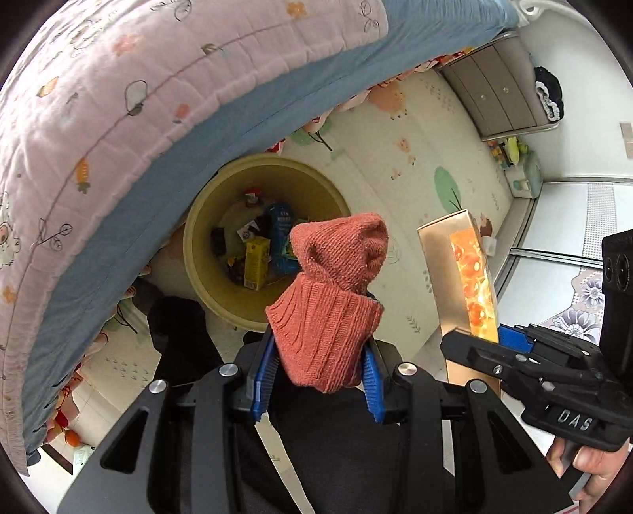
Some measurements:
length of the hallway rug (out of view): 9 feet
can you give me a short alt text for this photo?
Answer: a black gripper holds a knitted orange-red item above a bin on a bedroom floor beside a bed.
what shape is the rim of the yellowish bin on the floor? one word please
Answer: round
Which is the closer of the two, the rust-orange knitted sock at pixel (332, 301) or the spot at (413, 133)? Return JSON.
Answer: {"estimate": "rust-orange knitted sock at pixel (332, 301)"}
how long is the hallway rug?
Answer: 9 feet
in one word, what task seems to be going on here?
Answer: tidying
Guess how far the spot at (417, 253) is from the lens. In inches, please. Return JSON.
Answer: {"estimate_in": 31.5}
